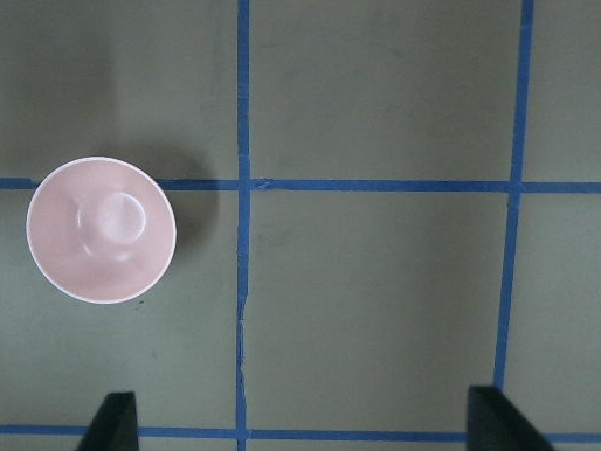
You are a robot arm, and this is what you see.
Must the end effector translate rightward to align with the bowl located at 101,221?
Nope
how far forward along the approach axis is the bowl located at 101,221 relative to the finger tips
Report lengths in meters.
Around 0.329 m
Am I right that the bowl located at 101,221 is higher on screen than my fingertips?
Yep
